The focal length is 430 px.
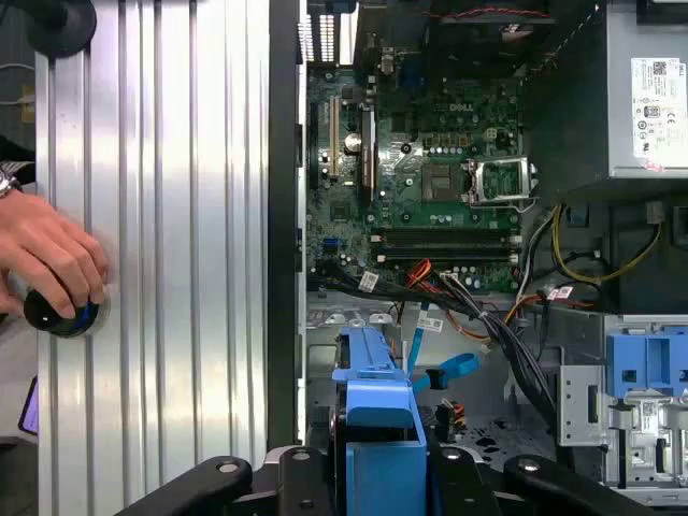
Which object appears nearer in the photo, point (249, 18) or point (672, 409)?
point (672, 409)

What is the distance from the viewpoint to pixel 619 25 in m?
0.33

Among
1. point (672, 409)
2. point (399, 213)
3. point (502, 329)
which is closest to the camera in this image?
point (672, 409)

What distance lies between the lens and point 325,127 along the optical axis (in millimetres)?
458

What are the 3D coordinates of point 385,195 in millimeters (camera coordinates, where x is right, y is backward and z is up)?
(48, -464, 73)

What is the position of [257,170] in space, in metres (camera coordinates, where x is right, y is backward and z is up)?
(-0.095, -0.482, 0.104)

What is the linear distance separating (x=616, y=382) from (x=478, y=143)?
273 millimetres

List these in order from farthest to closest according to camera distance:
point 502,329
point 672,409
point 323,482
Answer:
point 502,329 → point 672,409 → point 323,482

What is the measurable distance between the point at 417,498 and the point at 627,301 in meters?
0.44

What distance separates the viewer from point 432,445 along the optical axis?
12.1 cm

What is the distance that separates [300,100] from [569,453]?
0.34 meters

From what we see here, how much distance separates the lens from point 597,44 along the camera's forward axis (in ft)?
1.13

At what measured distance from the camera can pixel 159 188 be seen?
476 millimetres

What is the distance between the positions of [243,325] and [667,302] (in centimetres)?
42.8

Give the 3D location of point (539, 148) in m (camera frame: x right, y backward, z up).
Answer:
(0.203, -0.436, 0.117)

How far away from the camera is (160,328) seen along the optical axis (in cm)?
48.0

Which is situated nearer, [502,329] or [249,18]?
[502,329]

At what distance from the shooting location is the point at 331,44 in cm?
42.0

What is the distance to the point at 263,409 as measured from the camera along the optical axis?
0.47m

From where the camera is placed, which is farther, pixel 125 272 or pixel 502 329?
pixel 125 272

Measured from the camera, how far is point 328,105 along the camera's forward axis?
1.509 feet

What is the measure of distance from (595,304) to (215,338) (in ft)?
1.31

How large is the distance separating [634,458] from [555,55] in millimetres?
362
